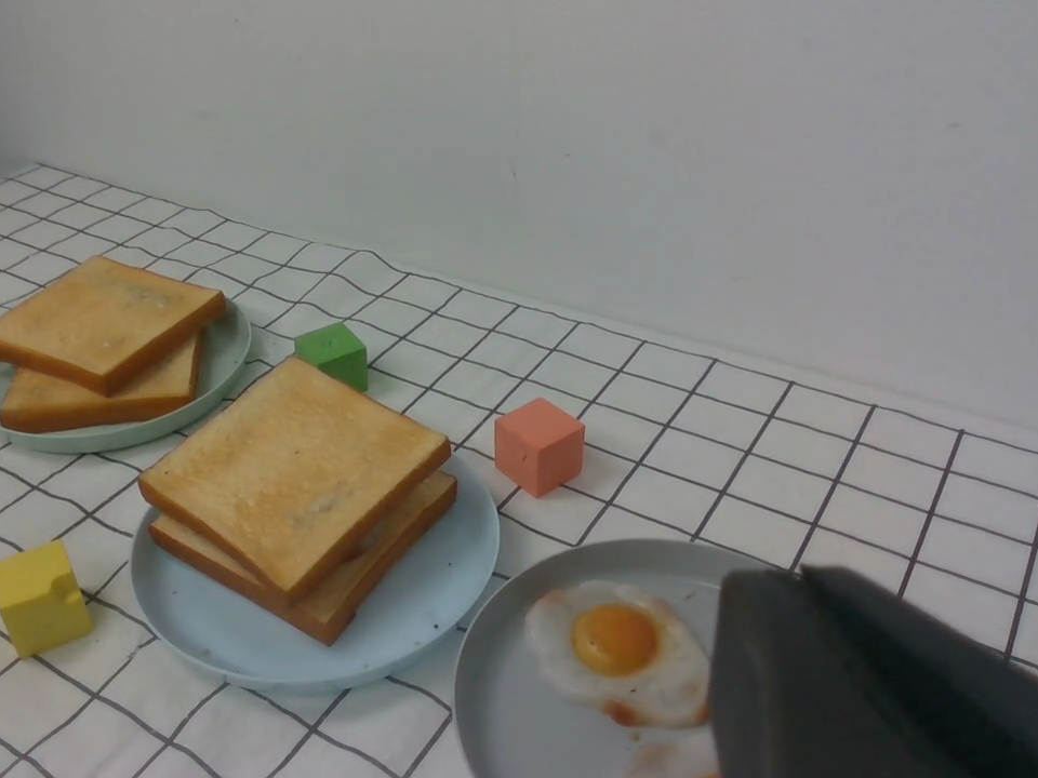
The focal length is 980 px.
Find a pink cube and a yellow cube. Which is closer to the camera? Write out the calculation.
Pink cube: pixel (540, 433), depth ≈ 53.4 cm
Yellow cube: pixel (45, 614), depth ≈ 46.2 cm
Compare the depths: 46.2 < 53.4
Closer: yellow cube
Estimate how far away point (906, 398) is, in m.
0.596
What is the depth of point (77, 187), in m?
0.935
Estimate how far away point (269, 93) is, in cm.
76.0
